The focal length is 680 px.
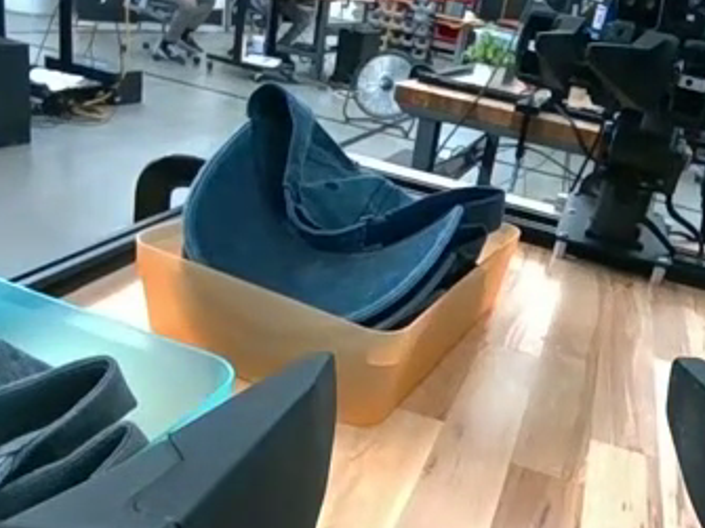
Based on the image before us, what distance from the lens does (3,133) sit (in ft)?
10.960

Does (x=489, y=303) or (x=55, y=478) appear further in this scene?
(x=489, y=303)

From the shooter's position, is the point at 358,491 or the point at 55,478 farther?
the point at 358,491

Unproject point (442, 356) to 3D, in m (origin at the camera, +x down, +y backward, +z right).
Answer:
(0.064, -0.470, 0.064)

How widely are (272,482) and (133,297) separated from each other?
0.455m

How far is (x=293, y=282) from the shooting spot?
1.442 feet

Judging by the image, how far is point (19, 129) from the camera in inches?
134.21

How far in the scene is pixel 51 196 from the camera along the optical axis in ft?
9.532

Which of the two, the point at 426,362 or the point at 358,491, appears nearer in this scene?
the point at 358,491

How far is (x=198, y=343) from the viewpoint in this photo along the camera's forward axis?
0.432 metres

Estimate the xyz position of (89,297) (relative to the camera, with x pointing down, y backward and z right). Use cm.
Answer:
(2.3, -50.0, -17.8)

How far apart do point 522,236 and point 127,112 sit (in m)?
3.925

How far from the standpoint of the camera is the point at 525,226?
0.742m

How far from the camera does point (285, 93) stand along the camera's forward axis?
0.496 meters

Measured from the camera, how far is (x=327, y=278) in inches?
17.37

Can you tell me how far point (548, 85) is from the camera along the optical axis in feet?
1.834

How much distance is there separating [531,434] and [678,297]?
0.340m

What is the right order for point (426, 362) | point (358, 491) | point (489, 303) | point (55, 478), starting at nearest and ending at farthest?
point (55, 478), point (358, 491), point (426, 362), point (489, 303)

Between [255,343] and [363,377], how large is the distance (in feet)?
0.224

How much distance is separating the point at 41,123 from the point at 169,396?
12.866 feet

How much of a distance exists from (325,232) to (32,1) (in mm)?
4239

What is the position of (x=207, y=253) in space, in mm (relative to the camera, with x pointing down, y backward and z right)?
(-6, -424, -84)

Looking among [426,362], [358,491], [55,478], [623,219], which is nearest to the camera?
[55,478]
